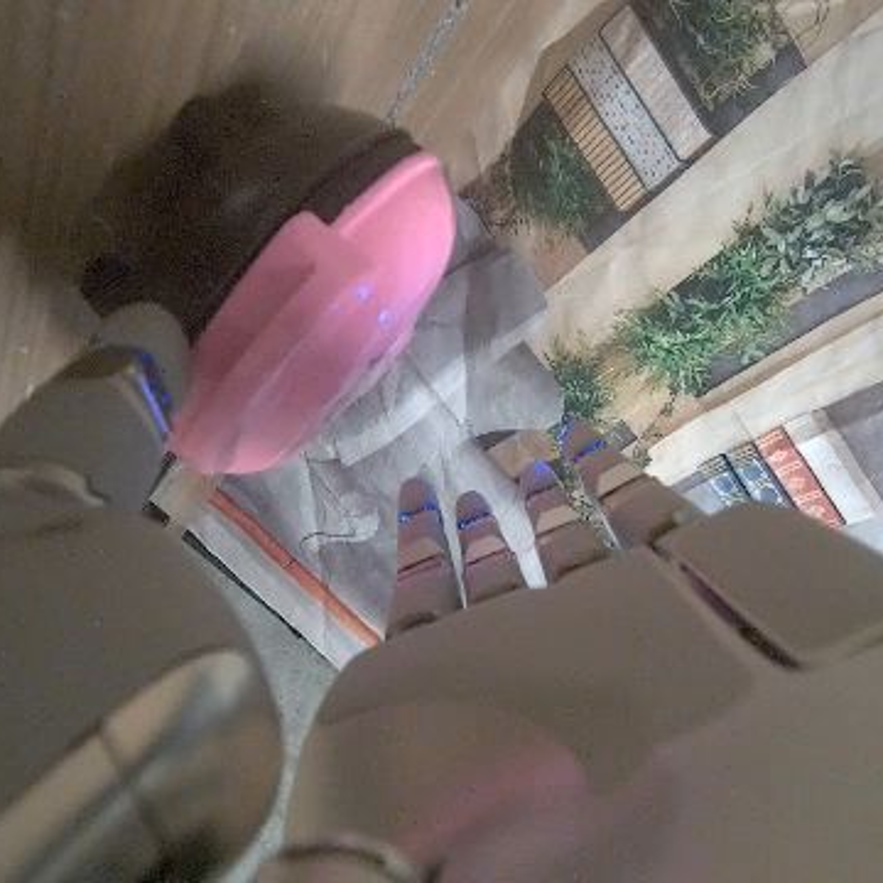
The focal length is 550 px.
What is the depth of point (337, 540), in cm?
88.2
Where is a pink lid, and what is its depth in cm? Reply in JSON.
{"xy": [307, 332], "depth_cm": 12.5}
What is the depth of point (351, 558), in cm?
89.3
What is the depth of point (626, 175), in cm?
49.6
